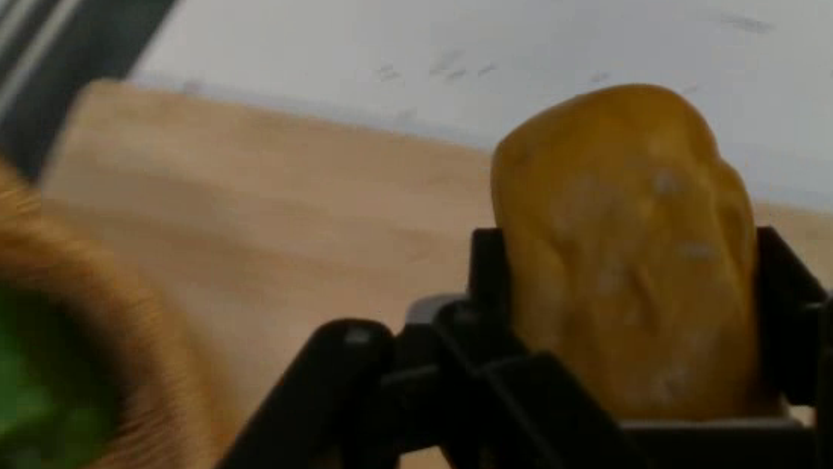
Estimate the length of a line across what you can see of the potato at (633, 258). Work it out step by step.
Real size: about 4.4 cm
Endpoints: (509, 275), (756, 242)
Size in the image = sqrt((756 - 509)^2 + (275 - 242)^2) = 249 px
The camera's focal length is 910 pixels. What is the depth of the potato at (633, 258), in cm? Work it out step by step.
Distance = focal length * real size / size in the image = 910 * 4.4 / 249 = 16.1 cm
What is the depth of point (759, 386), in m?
0.15
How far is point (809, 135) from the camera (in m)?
0.42
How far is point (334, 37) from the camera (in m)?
0.50
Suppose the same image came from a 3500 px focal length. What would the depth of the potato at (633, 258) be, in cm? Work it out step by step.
Distance = focal length * real size / size in the image = 3500 * 4.4 / 249 = 61.8 cm
